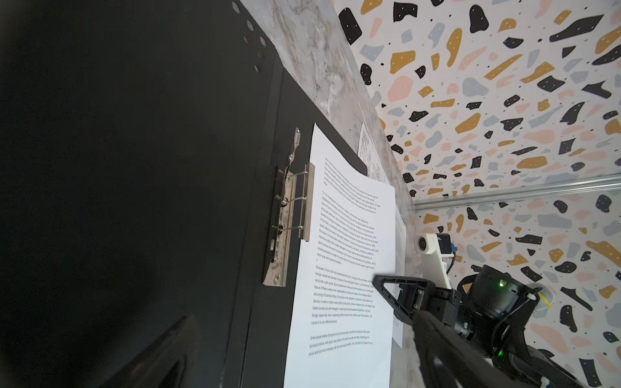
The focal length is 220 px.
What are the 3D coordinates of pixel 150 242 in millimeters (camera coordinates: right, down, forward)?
(-77, 18, 107)

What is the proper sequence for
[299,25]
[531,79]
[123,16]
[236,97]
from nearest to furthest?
[123,16], [236,97], [299,25], [531,79]

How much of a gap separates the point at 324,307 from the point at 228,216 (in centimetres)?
14.8

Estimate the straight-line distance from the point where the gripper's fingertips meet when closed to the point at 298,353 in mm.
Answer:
122

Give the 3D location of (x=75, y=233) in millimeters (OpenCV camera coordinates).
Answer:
(-92, 11, 87)

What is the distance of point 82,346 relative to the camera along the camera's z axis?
0.277 feet

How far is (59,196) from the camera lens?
84 mm

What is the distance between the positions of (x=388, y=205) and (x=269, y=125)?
0.367 metres

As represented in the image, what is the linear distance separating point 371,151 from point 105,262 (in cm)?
43.7

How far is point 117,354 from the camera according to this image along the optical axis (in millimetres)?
93

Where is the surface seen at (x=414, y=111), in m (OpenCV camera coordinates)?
(0.273, -0.215, 0.542)

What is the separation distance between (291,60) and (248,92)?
0.101 meters

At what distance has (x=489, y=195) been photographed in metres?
0.732

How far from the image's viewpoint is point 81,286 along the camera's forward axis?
0.086m

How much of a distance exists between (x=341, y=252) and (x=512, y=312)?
264 millimetres

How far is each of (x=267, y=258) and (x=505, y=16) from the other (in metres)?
0.537

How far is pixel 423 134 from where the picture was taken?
0.592 m

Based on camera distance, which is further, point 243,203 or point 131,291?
point 243,203

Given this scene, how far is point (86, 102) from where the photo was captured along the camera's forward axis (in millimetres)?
94

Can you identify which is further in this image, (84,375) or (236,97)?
(236,97)

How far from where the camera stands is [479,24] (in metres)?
0.383

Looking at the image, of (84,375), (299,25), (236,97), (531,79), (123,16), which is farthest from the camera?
(531,79)

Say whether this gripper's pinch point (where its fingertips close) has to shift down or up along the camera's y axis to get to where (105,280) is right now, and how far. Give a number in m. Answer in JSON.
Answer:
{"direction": "up", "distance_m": 0.020}

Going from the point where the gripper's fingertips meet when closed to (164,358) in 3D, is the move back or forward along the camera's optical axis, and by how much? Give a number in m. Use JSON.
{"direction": "back", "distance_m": 0.021}

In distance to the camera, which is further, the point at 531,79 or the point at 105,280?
the point at 531,79

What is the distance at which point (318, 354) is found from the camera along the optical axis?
0.216 metres

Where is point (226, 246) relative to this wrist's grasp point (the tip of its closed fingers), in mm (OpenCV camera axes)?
(-51, -24, 49)
